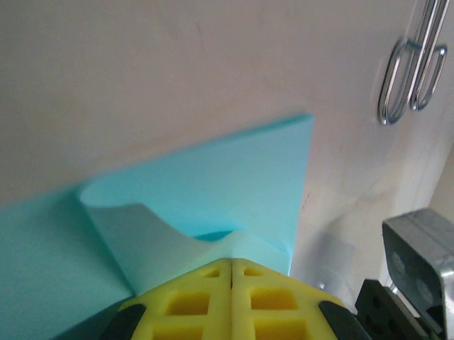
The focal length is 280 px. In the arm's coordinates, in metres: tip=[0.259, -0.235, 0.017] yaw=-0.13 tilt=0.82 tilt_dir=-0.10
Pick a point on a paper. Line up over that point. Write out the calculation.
Paper: pixel (212, 184)
Spot straight below the gripper: (226, 269)
Error right in the picture ≈ -0.005 m
Error up in the picture ≈ 0.036 m
Picture right, in the arm's axes = (cos(yaw), sin(yaw)) = (cos(-0.13), sin(-0.13)) = (0.992, -0.130)
Picture up, in the arm's axes = (-sin(yaw), cos(yaw)) = (0.130, 0.992)
Move = error right · picture right + error up · picture up = -0.005 · (0.992, -0.130) + 0.036 · (0.130, 0.992) = (0.000, 0.036) m
New position = tip + move = (0.259, -0.235) + (0.000, 0.036) = (0.259, -0.199) m
Distance to move = √(0.000² + 0.036²) = 0.036 m
Lined up to begin with (within 0.02 m)? 0.036 ≥ 0.02, so no
